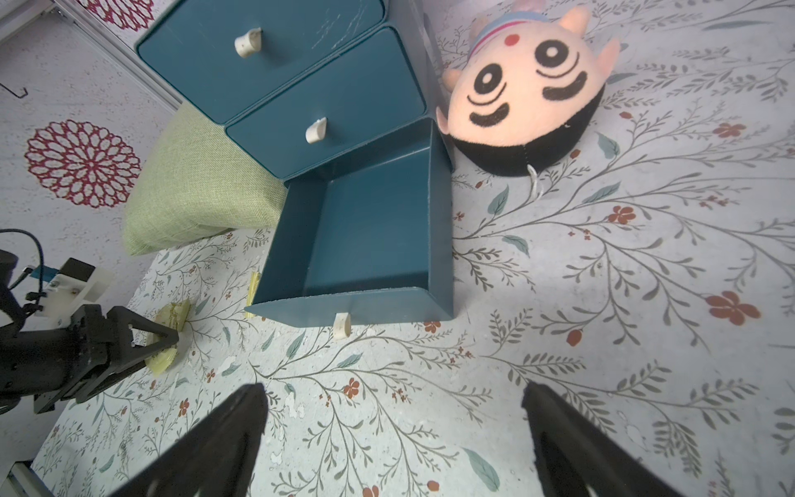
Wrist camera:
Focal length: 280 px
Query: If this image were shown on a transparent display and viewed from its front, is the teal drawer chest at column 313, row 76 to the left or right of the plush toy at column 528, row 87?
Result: left
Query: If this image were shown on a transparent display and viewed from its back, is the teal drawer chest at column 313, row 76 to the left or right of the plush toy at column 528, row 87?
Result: right
